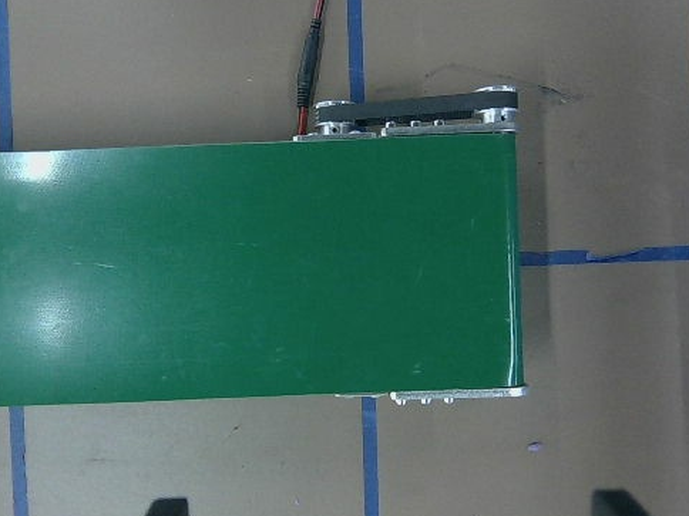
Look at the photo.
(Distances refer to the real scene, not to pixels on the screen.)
Quick check: how far is pixel <602, 145> from pixel <528, 19>? Tell me briefly. Close to 3.9 inches.
How far from the camera would you say pixel <602, 145> is? Tell me briefly. 17.7 inches.
How much distance separates the camera from pixel <14, 27>? Answer in a sentence. Pixel <14, 27> sits about 17.5 inches away.
Depth to pixel <544, 164>, please. Tell me briefly. Roughly 17.7 inches from the viewpoint.
What is the depth value of pixel <674, 327>? Tell me briefly. Depth: 17.9 inches.
What distance separates pixel <528, 19> from the camera? Tell me briefly. Around 17.6 inches.
Find the real distance, not the image one, between pixel <648, 211> and pixel <674, 327>. Tell me briefly. Best guess: 3.3 inches.
